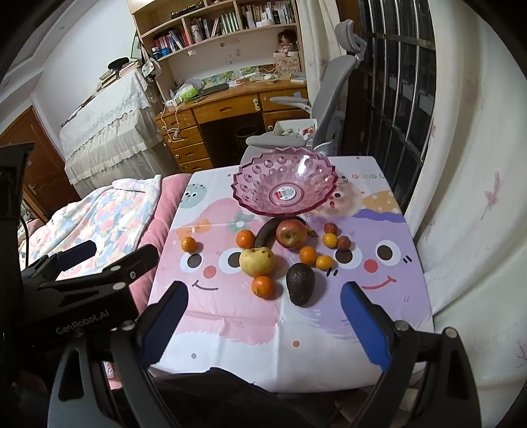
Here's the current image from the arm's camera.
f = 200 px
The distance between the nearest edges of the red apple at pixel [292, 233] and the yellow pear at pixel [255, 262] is 3 cm.
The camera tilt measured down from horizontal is 48 degrees.
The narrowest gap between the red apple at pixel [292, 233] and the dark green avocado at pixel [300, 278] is 5 cm.
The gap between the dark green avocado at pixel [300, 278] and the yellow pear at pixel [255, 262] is 3 cm.
